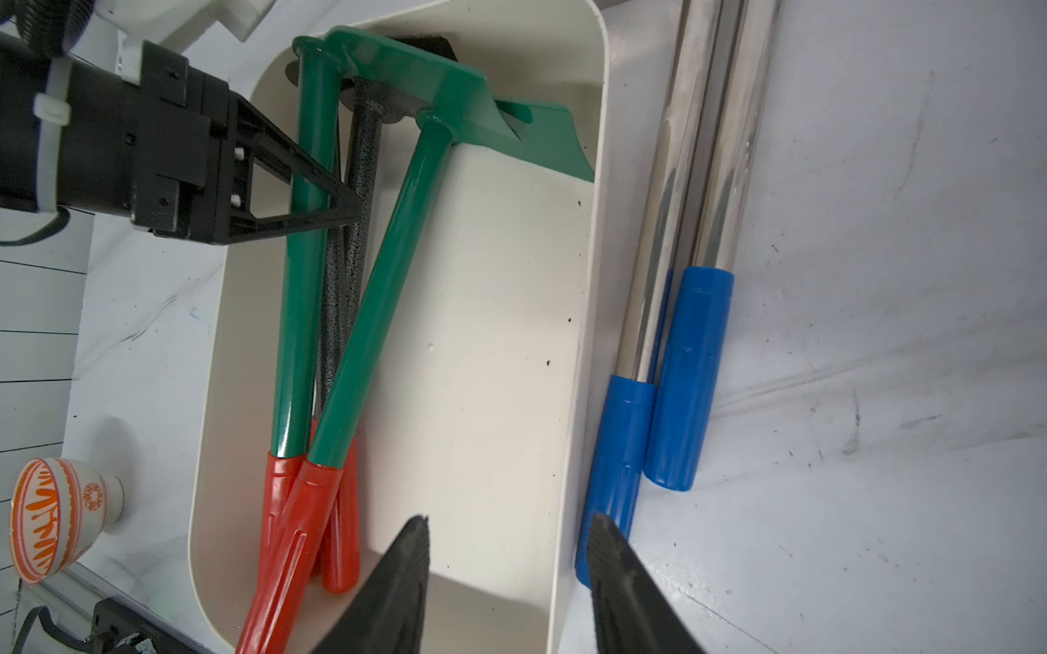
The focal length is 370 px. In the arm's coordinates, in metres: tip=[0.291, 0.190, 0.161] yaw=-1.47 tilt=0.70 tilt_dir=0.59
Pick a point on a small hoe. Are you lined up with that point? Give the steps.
Small hoe: pixel (302, 294)
Going straight down, the gripper lands at: (594, 451)
Error right in the image ≈ -0.178 m
Error up in the image ≈ 0.090 m
Image right, in the arm's axes = (cos(yaw), sin(yaw)) = (cos(-1.47), sin(-1.47)) = (0.101, -0.995)
Image up, in the arm's axes = (-sin(yaw), cos(yaw)) = (0.995, 0.101)
Move = error right * image right + error up * image up = -0.178 * (0.101, -0.995) + 0.090 * (0.995, 0.101) = (0.072, 0.186) m
Goal = tip + move = (0.291, 0.190) + (0.072, 0.186) = (0.363, 0.376) m
Length of the move = sqrt(0.072^2 + 0.186^2) = 0.199 m
Lined up (within 0.02 m)? 0.199 >= 0.02, so no
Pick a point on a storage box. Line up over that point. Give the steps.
Storage box: pixel (482, 367)
Going straight down, the gripper lands at: (594, 451)
Error right in the image ≈ -0.078 m
Error up in the image ≈ 0.047 m
Image right, in the arm's axes = (cos(yaw), sin(yaw)) = (cos(-1.47), sin(-1.47)) = (0.101, -0.995)
Image up, in the arm's axes = (-sin(yaw), cos(yaw)) = (0.995, 0.101)
Move = error right * image right + error up * image up = -0.078 * (0.101, -0.995) + 0.047 * (0.995, 0.101) = (0.039, 0.082) m
Goal = tip + move = (0.291, 0.190) + (0.039, 0.082) = (0.330, 0.272) m
Length of the move = sqrt(0.039^2 + 0.082^2) = 0.091 m
Lined up before the move (within 0.02 m)? 0.091 >= 0.02, so no
